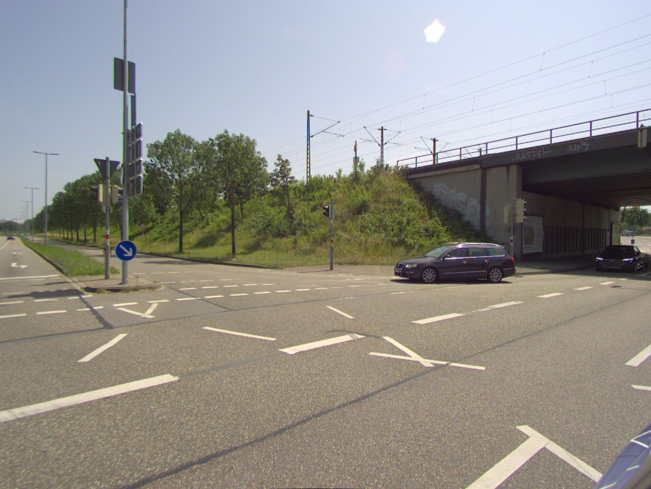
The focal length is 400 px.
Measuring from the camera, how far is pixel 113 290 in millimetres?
10835

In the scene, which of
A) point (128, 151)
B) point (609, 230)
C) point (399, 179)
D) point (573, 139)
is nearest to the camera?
point (128, 151)

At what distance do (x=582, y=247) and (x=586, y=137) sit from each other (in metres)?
16.4

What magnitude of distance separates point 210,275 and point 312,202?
70.6ft

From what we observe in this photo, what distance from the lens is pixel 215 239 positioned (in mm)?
43578

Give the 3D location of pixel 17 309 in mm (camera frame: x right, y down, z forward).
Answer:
(-6471, 1305, 8402)

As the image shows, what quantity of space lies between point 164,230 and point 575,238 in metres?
58.9

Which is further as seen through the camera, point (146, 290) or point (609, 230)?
point (609, 230)

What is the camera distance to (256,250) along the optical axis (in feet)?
109

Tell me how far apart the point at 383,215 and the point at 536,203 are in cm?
1092

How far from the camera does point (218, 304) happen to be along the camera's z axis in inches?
348

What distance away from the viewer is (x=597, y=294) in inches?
471

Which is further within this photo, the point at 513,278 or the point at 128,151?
the point at 513,278

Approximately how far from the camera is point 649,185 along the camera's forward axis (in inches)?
1180

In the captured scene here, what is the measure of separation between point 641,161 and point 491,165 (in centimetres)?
812

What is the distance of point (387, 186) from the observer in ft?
105

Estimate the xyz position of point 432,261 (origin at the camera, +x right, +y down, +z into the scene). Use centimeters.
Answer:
(394, 60, 1501)

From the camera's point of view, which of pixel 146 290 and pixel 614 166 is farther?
pixel 614 166

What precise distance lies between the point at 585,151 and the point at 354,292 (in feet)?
70.3

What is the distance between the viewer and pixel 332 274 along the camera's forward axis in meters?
17.6

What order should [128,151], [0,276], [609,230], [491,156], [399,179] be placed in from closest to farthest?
[128,151]
[0,276]
[491,156]
[399,179]
[609,230]

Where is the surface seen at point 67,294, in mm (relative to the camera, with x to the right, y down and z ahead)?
(-6708, 1253, 10406)

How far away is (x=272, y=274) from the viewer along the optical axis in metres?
16.8
